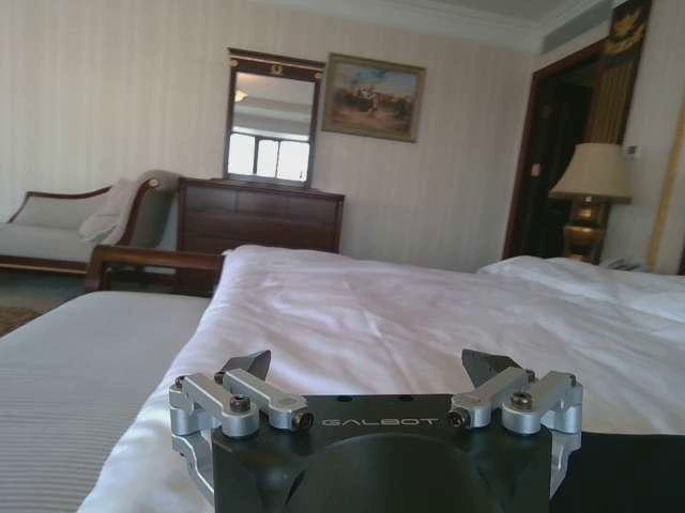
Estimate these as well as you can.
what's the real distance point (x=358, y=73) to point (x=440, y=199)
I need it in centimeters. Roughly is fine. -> 125 cm
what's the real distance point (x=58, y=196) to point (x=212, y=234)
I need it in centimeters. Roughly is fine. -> 127 cm
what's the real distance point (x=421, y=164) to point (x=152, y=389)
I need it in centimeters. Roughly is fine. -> 318 cm
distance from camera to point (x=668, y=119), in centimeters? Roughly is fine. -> 226 cm
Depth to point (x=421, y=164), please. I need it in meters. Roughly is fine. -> 3.60 m
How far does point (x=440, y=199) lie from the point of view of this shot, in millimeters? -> 3677 mm
